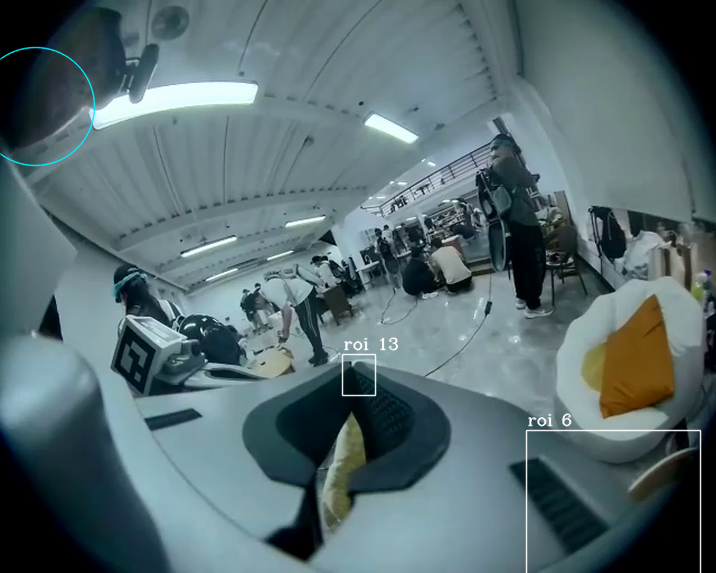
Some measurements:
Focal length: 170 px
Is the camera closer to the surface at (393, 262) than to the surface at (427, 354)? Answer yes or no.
No.
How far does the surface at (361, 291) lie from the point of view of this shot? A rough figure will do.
Approx. 17 feet.
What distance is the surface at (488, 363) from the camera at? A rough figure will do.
Approx. 3 feet.
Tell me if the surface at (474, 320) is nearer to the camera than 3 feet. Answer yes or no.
No.
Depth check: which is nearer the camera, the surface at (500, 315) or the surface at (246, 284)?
The surface at (500, 315).
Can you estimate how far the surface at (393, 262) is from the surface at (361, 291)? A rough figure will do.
Approx. 5 feet.
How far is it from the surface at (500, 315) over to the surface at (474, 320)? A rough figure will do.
Approx. 1 foot.
